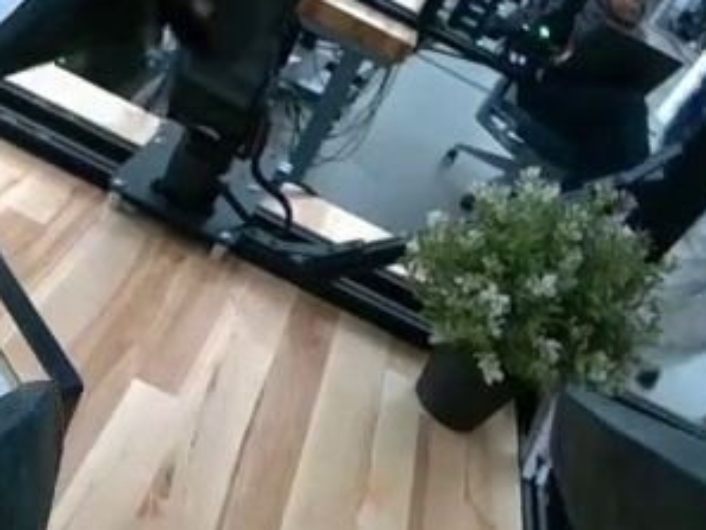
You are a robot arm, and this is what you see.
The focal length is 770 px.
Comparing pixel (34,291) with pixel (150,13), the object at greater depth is pixel (34,291).
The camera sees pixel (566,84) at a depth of 3.228 m.
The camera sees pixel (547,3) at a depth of 1.789 m.
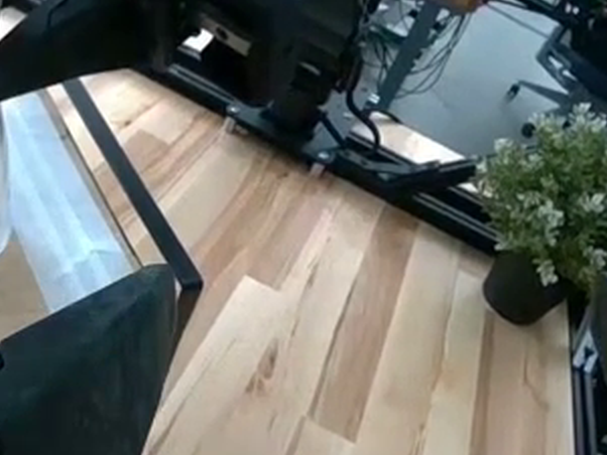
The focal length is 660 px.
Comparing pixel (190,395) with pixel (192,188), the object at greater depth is pixel (192,188).
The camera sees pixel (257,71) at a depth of 0.252 m.
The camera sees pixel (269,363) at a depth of 0.502 m.
